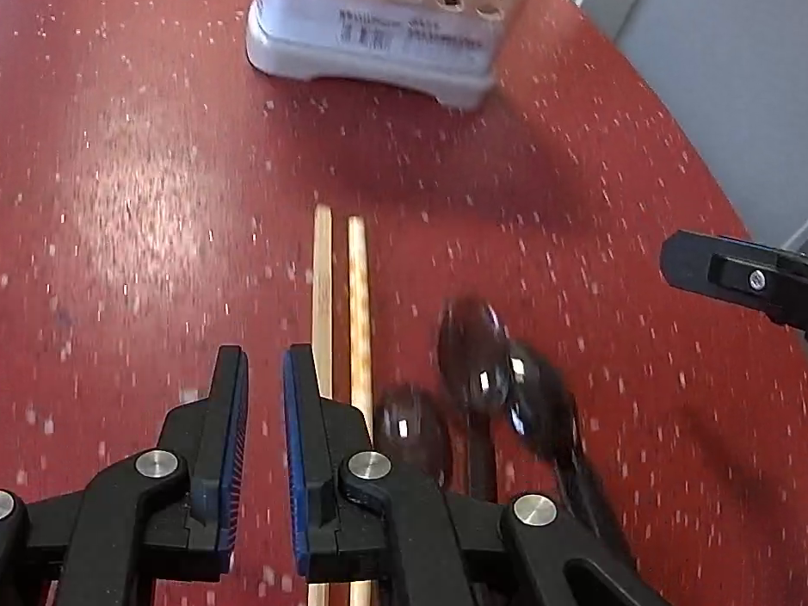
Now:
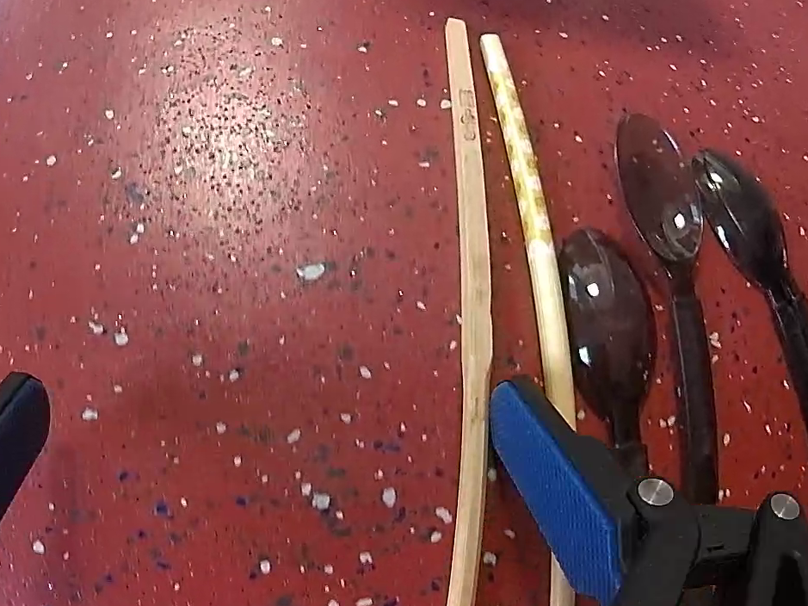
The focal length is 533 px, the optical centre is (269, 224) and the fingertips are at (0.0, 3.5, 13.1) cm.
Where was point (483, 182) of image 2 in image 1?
[329, 341]
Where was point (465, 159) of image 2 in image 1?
[317, 323]
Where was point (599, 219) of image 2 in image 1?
[419, 374]
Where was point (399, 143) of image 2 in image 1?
[268, 306]
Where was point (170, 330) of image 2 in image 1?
[84, 426]
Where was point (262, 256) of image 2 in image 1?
[155, 381]
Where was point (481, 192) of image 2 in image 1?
[326, 349]
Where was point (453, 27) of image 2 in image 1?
[322, 214]
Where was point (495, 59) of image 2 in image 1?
[355, 243]
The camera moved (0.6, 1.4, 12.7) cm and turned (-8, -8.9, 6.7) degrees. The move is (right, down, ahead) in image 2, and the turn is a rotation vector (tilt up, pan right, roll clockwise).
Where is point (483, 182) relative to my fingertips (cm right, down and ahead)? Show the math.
Match in image 1: (329, 341)
Lens distortion: too large to triangulate
Depth ≈ 14.2 cm
Right of the camera ≈ 6.1 cm
Down from the camera ≈ -1.2 cm
Offset = (right, down, depth) − fingertips = (6.1, -1.2, 14.2) − (0.0, 3.5, 13.1) = (6.1, -4.7, 1.1) cm
Between the fingers? no
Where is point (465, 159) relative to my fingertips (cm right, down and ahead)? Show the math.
Match in image 1: (317, 323)
Lens distortion: too large to triangulate
Depth ≈ 14.6 cm
Right of the camera ≈ 5.7 cm
Down from the camera ≈ -1.9 cm
Offset = (right, down, depth) − fingertips = (5.7, -1.9, 14.6) − (0.0, 3.5, 13.1) = (5.7, -5.4, 1.5) cm
Between the fingers? no
